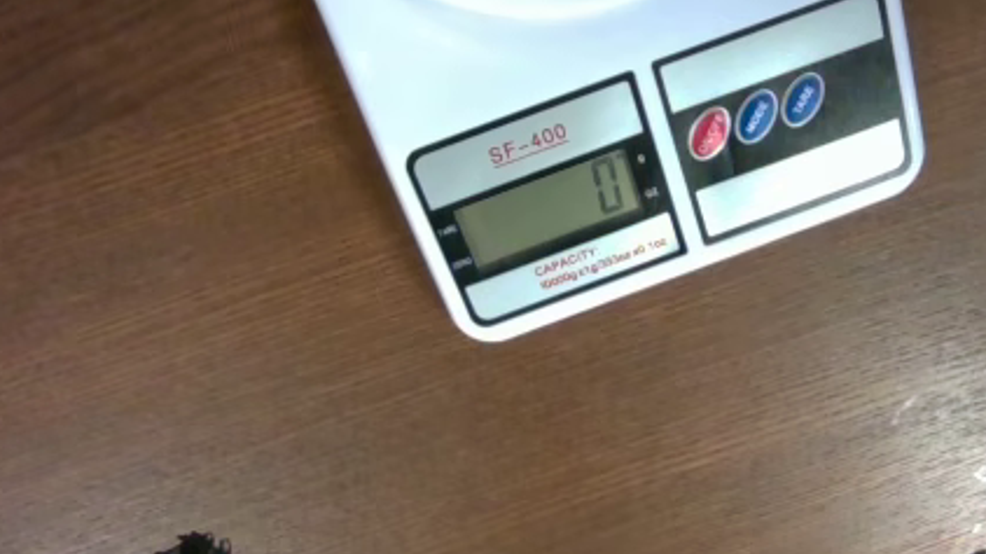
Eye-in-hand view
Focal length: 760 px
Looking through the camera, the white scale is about 21.0 cm away.
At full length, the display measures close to 5.2 cm.
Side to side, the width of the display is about 1.8 cm.
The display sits 22.1 cm from the camera.
